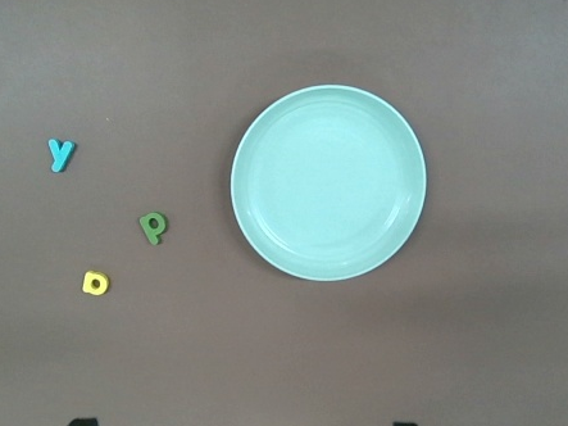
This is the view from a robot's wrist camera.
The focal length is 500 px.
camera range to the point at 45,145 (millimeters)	514
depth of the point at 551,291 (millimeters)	561
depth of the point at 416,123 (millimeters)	524
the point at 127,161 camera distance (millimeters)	520
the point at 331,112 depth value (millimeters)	511
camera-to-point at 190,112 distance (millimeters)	514
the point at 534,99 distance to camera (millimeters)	523
